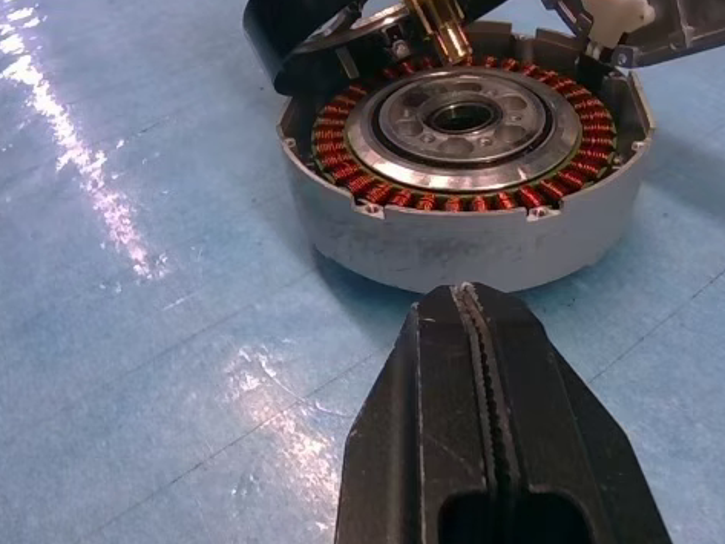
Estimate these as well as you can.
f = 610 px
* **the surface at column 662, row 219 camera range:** 16.8 cm
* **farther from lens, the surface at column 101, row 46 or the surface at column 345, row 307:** the surface at column 101, row 46
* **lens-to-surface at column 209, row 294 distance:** 16.8 cm
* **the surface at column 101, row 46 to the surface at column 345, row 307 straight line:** 21.1 cm
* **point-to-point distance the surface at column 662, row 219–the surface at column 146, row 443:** 14.6 cm
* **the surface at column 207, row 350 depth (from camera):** 15.5 cm
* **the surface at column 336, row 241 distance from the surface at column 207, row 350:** 4.3 cm
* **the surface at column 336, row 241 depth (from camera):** 14.6 cm
